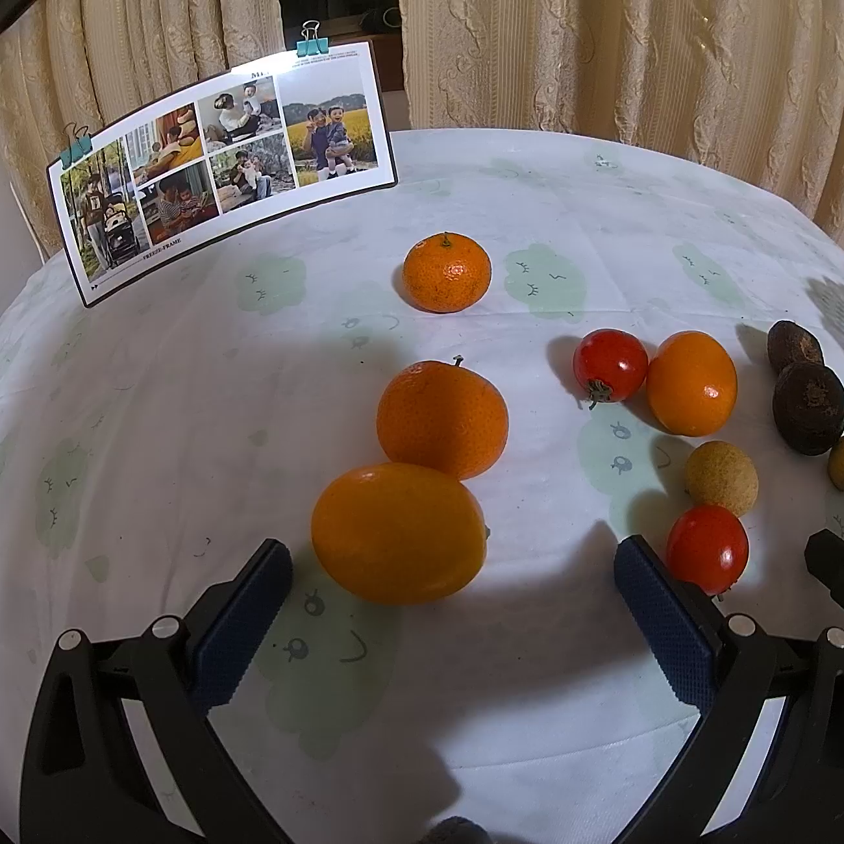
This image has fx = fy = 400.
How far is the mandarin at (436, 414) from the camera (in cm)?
11.4
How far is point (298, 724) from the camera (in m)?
0.083
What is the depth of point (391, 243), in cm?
22.4
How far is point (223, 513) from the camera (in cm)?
12.2
